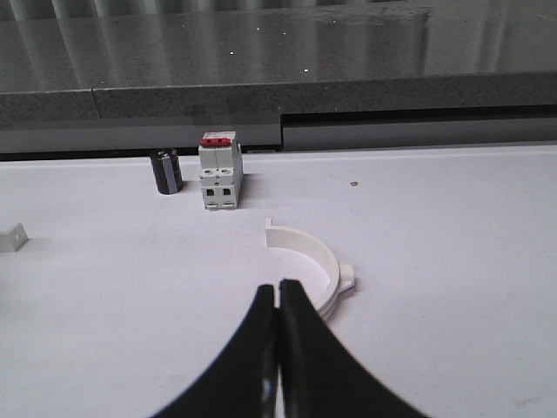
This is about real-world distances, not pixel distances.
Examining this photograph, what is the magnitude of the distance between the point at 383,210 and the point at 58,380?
31.7 cm

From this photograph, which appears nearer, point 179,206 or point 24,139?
point 179,206

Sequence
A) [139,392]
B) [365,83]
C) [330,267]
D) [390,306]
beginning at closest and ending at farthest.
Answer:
[139,392], [390,306], [330,267], [365,83]

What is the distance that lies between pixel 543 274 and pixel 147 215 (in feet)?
1.223

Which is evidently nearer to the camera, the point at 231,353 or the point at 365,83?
the point at 231,353

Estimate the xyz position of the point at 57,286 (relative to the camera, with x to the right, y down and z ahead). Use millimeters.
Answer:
(-187, 76, 372)

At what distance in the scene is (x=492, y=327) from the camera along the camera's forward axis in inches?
12.07

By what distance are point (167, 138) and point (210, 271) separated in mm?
259

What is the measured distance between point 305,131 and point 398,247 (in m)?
0.227

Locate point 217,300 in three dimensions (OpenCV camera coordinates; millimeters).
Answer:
(-47, 82, 346)

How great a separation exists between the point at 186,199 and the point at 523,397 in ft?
1.164

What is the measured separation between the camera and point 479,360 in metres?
0.284

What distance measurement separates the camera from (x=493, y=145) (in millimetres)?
549

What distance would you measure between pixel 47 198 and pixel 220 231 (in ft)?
0.735

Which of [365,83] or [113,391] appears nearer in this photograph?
[113,391]

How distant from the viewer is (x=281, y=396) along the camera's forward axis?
0.098 metres

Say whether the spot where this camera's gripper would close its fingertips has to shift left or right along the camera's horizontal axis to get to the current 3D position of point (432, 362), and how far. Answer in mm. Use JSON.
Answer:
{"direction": "right", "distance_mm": 100}

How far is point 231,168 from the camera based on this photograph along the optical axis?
44.8cm

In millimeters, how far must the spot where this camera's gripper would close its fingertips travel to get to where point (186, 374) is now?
202

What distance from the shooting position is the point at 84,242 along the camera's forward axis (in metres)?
0.425

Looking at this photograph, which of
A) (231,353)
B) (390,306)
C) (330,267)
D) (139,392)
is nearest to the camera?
(231,353)

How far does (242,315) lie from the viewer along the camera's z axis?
33.0 centimetres

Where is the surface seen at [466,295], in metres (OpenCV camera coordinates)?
(0.148, 0.075, 0.334)

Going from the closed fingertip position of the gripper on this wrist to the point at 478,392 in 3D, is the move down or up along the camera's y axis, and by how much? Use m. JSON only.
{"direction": "down", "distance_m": 0.087}

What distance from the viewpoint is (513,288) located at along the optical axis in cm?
33.8

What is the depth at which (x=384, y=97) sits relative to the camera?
51.6 cm

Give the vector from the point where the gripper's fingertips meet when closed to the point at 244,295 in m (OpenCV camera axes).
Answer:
(-0.029, 0.047, 0.232)
